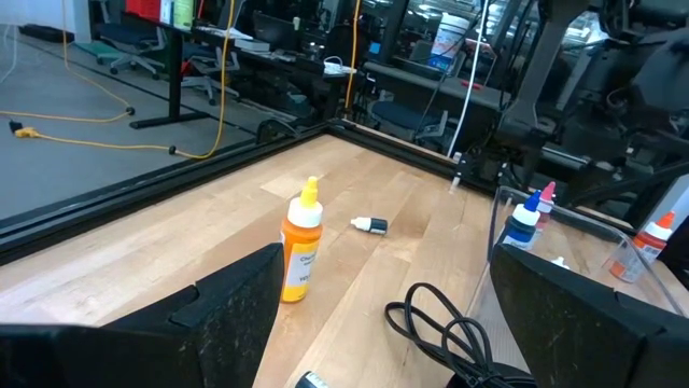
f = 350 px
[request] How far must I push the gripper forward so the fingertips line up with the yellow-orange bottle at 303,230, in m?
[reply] Around 0.169 meters forward.
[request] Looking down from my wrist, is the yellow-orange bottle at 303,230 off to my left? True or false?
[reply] True.
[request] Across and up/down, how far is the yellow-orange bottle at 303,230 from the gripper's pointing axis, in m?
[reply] It's 0.048 meters left and 0.069 meters down.
